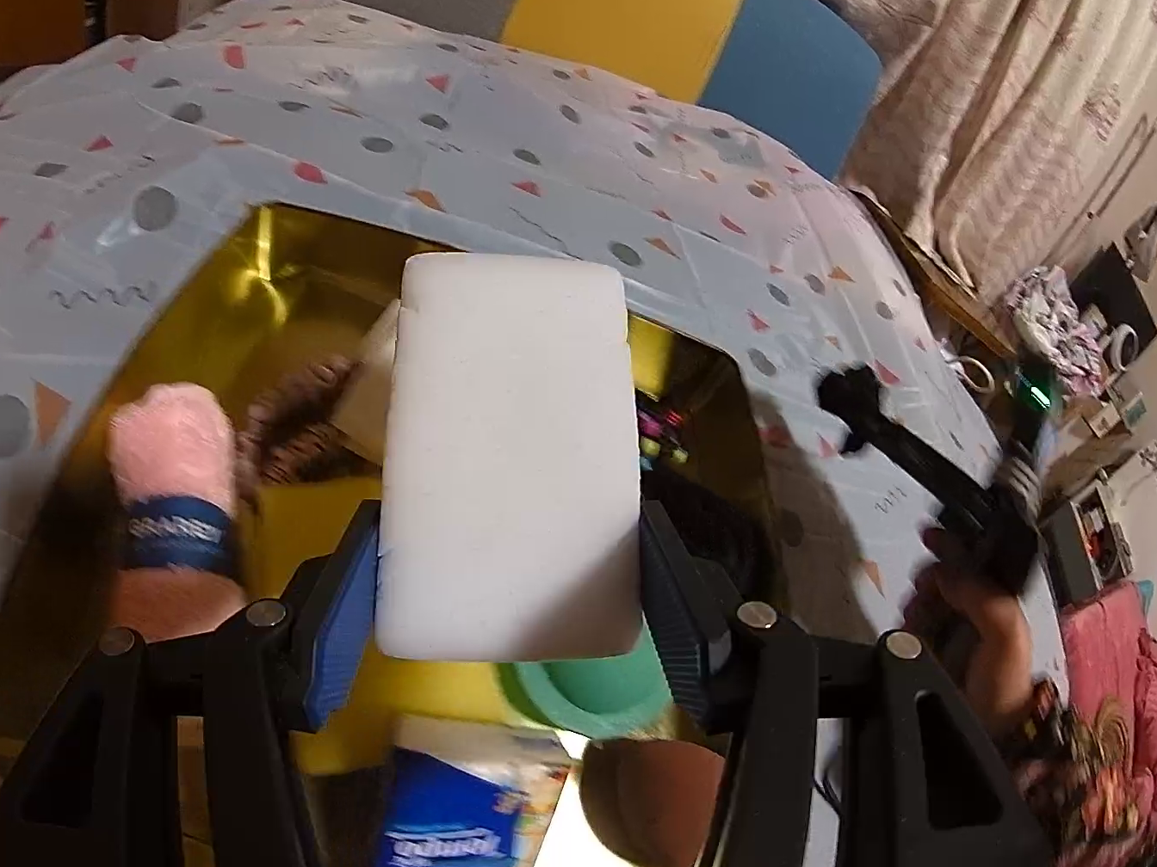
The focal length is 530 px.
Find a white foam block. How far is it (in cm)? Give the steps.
Location: (513, 469)
Edges: (386, 455), (637, 461)
Size in the image = √((637 − 386)² + (461 − 455)²) = 251 px
Physical size ≈ 5.5 cm
Distance = focal length × physical size / size in the image = 530 × 5.5 / 251 = 11.6 cm
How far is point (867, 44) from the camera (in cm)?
78.6
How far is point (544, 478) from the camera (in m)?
0.111
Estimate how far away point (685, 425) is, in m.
0.303
